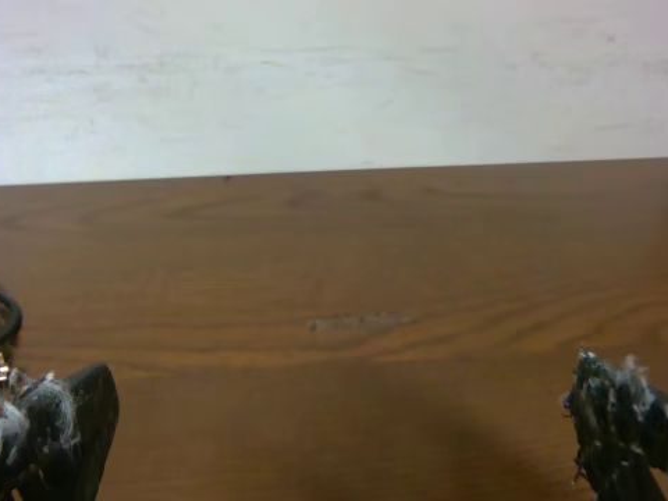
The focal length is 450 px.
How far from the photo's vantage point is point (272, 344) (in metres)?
0.344

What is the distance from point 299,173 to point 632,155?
47.4cm

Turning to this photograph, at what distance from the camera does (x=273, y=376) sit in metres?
0.318

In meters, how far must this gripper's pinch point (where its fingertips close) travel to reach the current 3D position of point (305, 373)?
0.232

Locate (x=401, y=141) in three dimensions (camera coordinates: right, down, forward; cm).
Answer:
(9.0, -14.6, 60.5)

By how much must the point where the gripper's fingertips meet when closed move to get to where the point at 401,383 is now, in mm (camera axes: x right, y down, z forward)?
(47, 57, 217)

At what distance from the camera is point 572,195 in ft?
1.797

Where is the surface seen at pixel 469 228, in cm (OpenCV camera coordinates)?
(14.6, -2.3, 48.7)

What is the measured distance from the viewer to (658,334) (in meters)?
0.348

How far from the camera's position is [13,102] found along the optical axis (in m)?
0.546

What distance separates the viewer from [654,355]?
1.083ft

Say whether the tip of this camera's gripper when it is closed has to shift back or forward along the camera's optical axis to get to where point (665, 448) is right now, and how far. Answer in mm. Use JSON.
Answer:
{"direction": "back", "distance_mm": 27}

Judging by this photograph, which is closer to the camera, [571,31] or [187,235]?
[187,235]

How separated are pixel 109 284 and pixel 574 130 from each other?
603 millimetres

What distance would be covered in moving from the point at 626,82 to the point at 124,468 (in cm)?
69.0

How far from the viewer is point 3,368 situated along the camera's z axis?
325 millimetres

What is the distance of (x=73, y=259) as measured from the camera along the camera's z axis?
1.470 ft

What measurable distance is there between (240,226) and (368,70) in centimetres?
25.0

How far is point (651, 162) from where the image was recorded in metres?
0.632

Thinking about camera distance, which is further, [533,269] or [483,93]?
[483,93]

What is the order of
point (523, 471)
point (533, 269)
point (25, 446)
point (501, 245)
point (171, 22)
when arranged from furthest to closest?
point (171, 22)
point (501, 245)
point (533, 269)
point (523, 471)
point (25, 446)

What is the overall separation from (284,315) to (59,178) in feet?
1.402

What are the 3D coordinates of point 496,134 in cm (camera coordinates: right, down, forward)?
(21.9, -15.7, 60.9)

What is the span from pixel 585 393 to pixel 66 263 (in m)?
0.471

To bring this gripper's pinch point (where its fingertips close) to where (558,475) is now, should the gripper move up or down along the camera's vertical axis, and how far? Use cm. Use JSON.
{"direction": "down", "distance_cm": 9.3}

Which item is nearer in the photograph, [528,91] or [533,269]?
[533,269]

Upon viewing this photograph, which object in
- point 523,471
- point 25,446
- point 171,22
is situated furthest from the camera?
point 171,22
